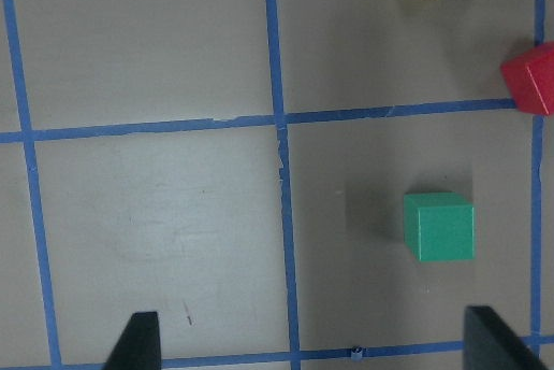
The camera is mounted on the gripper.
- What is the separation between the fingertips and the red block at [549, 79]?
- 35.2 centimeters
